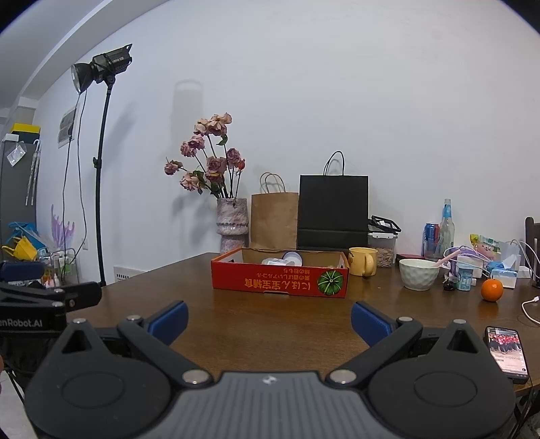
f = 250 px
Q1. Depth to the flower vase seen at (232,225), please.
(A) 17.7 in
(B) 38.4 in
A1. B

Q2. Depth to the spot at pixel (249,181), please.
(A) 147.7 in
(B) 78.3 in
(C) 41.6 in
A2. C

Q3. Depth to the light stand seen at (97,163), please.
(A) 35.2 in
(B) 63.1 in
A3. A

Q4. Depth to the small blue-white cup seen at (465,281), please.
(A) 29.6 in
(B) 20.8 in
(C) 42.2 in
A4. B

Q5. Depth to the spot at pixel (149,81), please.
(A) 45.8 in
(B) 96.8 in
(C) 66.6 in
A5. A

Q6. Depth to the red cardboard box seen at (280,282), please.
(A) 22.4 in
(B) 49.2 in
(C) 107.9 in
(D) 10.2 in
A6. A

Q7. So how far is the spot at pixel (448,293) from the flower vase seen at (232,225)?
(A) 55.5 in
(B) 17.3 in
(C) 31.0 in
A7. C

